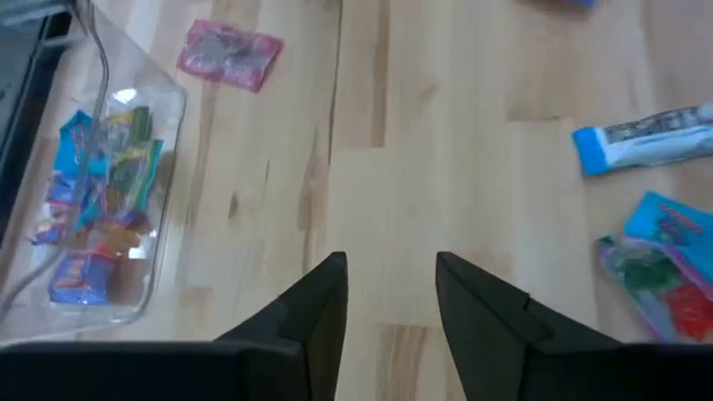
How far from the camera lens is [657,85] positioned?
0.231m

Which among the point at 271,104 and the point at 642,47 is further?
the point at 271,104

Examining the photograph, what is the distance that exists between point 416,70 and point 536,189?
0.426 feet

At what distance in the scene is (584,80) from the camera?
24.5 centimetres

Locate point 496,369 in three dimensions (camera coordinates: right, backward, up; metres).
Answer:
(0.026, -0.069, -0.032)

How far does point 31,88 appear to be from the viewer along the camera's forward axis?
15.97 inches

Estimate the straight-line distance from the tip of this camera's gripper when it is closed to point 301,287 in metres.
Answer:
0.037

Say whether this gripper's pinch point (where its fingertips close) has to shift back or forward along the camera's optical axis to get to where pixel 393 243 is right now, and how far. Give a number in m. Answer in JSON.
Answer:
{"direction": "forward", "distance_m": 0.145}

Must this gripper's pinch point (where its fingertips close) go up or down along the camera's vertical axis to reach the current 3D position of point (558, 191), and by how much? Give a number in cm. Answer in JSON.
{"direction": "up", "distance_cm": 2.7}

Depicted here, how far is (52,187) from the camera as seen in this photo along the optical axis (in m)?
0.342

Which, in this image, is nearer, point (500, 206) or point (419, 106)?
point (500, 206)

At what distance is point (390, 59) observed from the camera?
11.63 inches

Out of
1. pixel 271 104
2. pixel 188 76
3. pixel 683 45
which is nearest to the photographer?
pixel 683 45

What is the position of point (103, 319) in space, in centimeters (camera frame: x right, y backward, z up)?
(-22.0, -30.6, -9.9)

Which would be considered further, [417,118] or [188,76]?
[188,76]

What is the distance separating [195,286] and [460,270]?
0.857 ft

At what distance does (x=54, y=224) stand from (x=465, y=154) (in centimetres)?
36.4

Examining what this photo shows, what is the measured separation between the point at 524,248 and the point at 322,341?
0.194 metres

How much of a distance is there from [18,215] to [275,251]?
0.309 meters

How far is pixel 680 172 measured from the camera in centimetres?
21.4

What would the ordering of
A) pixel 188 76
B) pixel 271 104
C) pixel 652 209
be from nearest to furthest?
pixel 652 209 < pixel 271 104 < pixel 188 76

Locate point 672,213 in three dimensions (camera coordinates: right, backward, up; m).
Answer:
(0.176, -0.201, -0.005)

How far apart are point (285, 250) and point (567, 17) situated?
0.271 meters

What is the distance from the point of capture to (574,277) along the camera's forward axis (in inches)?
8.53

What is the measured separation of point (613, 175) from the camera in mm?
225

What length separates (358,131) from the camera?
0.939 feet

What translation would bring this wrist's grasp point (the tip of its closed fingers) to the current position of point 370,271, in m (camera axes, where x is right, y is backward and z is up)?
(-0.003, -0.145, -0.028)
